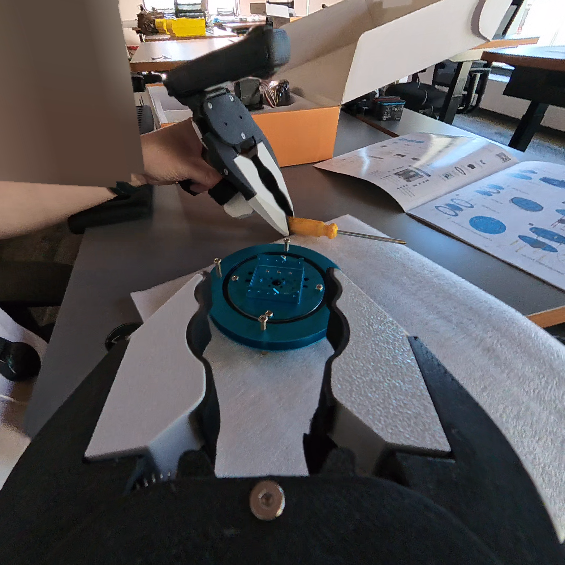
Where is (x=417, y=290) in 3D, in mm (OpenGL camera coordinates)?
(129, -9, -284)

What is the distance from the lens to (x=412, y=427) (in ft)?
0.21

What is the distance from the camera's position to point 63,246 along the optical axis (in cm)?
158.6

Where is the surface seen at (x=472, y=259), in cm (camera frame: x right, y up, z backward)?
(20.7, 2.4, -32.6)

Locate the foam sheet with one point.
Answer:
(432,318)

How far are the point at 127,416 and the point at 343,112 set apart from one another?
922 mm

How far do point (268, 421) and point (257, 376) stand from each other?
0.03m

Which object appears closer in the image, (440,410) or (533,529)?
(533,529)

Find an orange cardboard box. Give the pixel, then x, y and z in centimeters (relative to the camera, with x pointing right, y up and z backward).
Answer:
(301,131), at (3.0, 24.7, -49.4)

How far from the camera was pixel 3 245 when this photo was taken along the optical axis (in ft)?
5.19

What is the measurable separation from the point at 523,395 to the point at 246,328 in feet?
0.66

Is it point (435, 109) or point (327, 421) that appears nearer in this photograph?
point (327, 421)

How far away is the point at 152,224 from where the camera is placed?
0.38 metres

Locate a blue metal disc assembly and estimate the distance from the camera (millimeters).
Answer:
(263, 341), 203 millimeters

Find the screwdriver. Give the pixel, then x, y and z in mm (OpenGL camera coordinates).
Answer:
[312,228], at (34, 62, -342)

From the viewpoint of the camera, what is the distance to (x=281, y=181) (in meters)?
0.35

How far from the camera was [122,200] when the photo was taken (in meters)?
0.39

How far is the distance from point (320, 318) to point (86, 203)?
13.20 inches

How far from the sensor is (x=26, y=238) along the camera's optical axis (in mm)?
1638

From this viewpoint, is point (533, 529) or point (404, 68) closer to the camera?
point (533, 529)

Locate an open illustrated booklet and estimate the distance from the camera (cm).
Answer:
[511,213], 38.9 cm

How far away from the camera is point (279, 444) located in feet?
0.58
